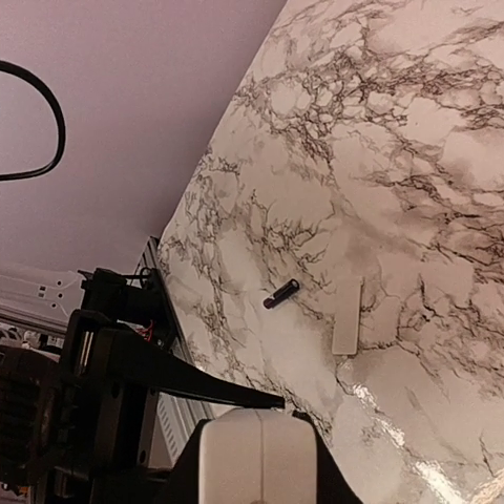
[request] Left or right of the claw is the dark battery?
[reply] right
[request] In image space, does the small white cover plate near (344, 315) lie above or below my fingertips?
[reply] above
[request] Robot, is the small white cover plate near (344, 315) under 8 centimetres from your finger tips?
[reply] no
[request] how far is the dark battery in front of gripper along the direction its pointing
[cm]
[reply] 22.5 centimetres
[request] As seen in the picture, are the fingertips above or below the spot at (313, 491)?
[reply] above
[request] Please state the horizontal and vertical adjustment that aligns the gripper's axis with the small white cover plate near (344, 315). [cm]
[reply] right by 7.6 centimetres / down by 8.0 centimetres
